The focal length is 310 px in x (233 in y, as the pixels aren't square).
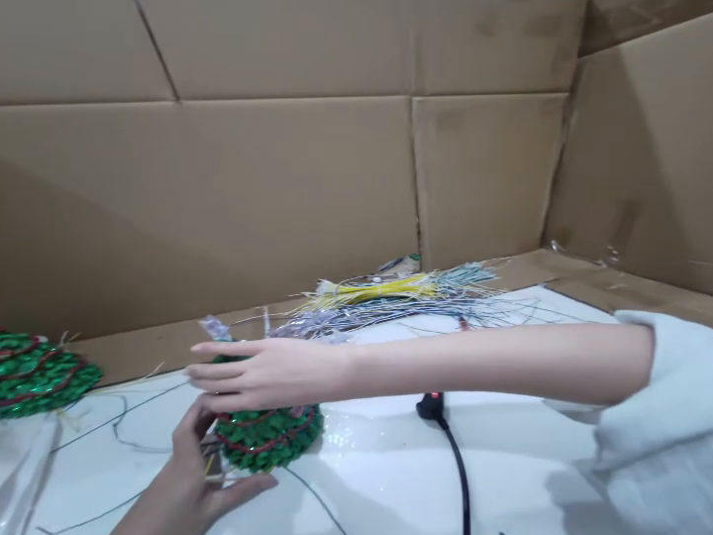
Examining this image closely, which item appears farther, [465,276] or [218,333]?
[465,276]

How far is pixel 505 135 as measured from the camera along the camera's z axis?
0.60m

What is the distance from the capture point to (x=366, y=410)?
33.3 centimetres

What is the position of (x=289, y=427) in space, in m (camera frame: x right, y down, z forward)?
(-0.061, 0.198, 0.286)

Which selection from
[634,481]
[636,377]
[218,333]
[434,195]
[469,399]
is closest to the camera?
[634,481]

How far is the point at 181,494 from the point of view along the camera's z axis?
24.0 centimetres

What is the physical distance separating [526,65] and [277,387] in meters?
0.74

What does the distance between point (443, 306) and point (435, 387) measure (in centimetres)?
35.0

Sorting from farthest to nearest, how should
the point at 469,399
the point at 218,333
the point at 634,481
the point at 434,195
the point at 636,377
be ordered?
the point at 434,195 → the point at 469,399 → the point at 218,333 → the point at 636,377 → the point at 634,481

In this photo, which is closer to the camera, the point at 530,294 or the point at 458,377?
the point at 458,377

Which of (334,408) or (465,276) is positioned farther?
(465,276)

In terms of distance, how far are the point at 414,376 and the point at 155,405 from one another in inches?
14.61

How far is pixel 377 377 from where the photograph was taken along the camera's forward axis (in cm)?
20.0

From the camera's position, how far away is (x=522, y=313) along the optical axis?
1.602 ft

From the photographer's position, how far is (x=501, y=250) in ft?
2.43

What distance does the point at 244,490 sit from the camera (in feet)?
0.83

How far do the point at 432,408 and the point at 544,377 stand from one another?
6.81 inches

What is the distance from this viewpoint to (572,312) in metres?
0.47

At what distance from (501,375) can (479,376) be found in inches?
0.53

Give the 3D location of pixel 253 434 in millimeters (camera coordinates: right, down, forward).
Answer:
(-91, 197, 275)

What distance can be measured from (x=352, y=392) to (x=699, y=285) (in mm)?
649

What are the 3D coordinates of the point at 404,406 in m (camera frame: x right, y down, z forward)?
(0.053, 0.204, 0.328)

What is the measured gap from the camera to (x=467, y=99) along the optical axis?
543 millimetres
